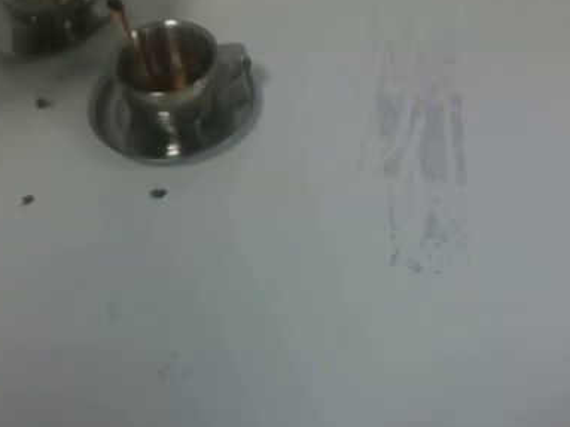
Between pixel x=235, y=411 and pixel x=212, y=17, the one closer to the camera is pixel x=235, y=411.
A straight line from pixel x=235, y=411 to pixel x=212, y=17 would be 27.2 centimeters long.
From the lens, pixel x=231, y=280 is about 42.5 centimeters away.
Looking at pixel x=485, y=246 and pixel x=543, y=58, the camera sits closer to pixel x=485, y=246.
Pixel x=124, y=238 has a depth from the camera of 44.6 centimeters.
From the lens, pixel x=499, y=281 is about 41.4 centimeters away.
Pixel x=485, y=246 lies at a distance from pixel x=499, y=281 of about 2.1 centimeters.
